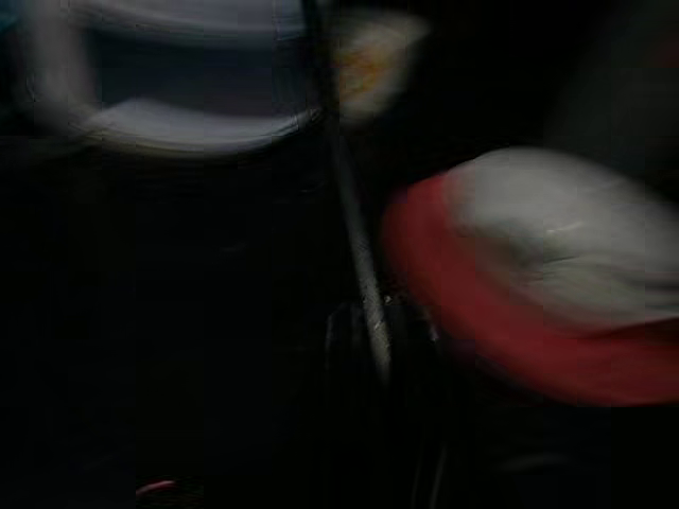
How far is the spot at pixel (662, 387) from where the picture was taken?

Depth: 0.243 m.

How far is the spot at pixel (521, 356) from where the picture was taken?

Depth: 0.244 m.

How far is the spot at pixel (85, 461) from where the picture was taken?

Depth: 0.174 m.

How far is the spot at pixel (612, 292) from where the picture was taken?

Depth: 0.266 m.

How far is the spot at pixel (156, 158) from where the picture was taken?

Depth: 0.329 m.

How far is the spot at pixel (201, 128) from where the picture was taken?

Depth: 0.340 m.

